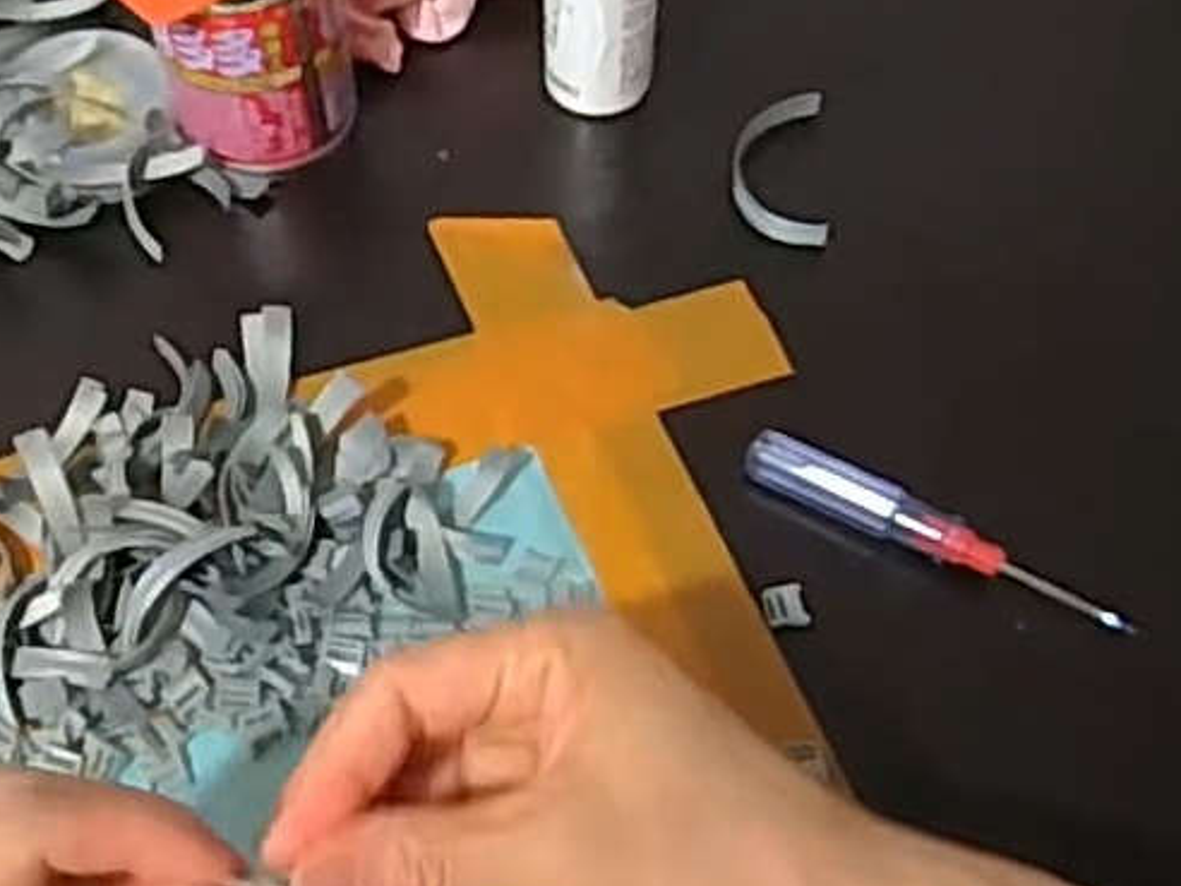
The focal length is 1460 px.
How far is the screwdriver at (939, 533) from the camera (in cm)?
43.9
